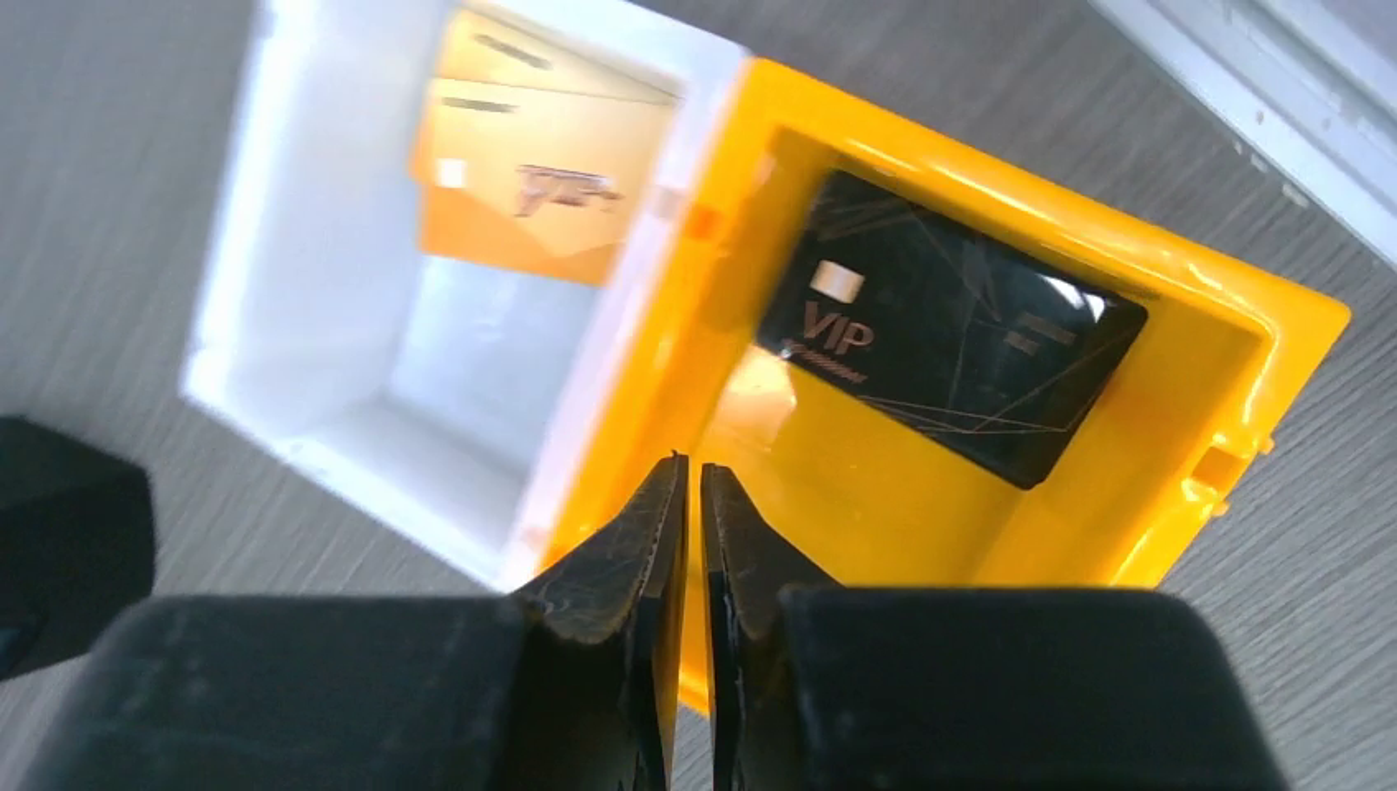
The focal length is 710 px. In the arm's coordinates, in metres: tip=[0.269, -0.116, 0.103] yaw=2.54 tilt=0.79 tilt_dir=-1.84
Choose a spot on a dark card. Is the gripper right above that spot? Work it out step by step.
Dark card: pixel (962, 336)
Going straight down, the gripper lands at: (779, 412)
Gap right in the image ≈ 0.055 m
Gap up in the image ≈ 0.027 m
Image right, in the arm's axes = (cos(yaw), sin(yaw)) = (cos(2.54), sin(2.54)) = (-0.824, 0.566)
Image up, in the arm's axes = (-sin(yaw), cos(yaw)) = (-0.566, -0.824)
Move = gap right · image right + gap up · image up = 0.055 · (-0.824, 0.566) + 0.027 · (-0.566, -0.824) = (-0.061, 0.009) m
Goal = tip + move = (0.269, -0.116) + (-0.061, 0.009) = (0.208, -0.107) m
Distance to move = √((-0.061)² + 0.009²) = 0.062 m
Lined up (within 0.02 m)? 0.062 ≥ 0.02, so no
